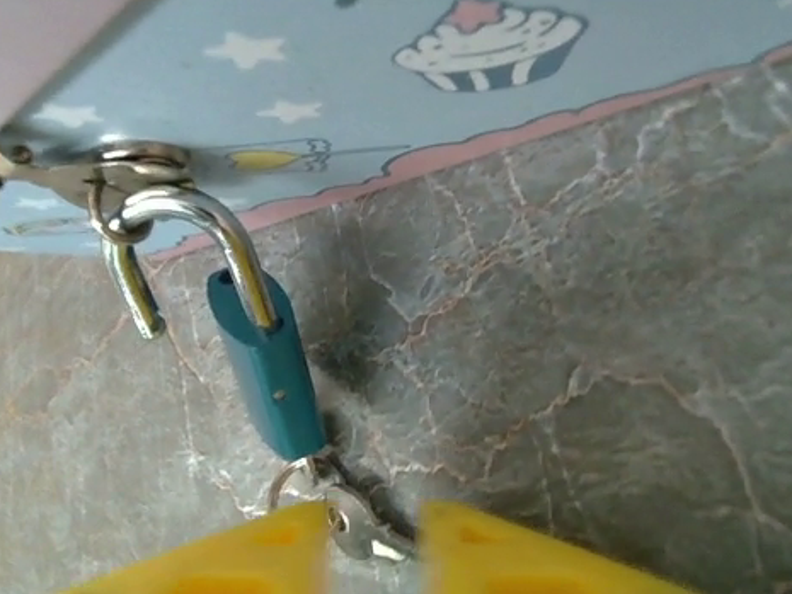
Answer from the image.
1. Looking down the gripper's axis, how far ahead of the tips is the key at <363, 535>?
Roughly 1.3 centimeters.
